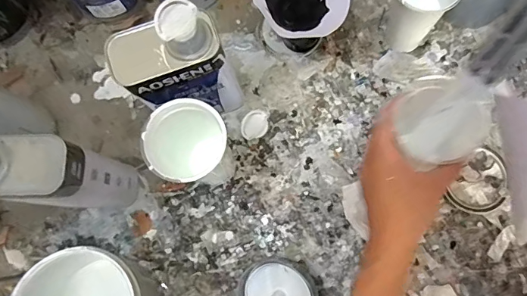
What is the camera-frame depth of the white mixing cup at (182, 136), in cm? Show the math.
Opposite edges: (141, 141), (227, 141)
Actual size across the line of sight ≈ 10.4 cm
Size in the image = 227 - 141 = 86 px
Focal length ≈ 420 px
Distance from the camera = focal length × actual size / size in the image = 420 × 10.4 / 86 = 50.8 cm
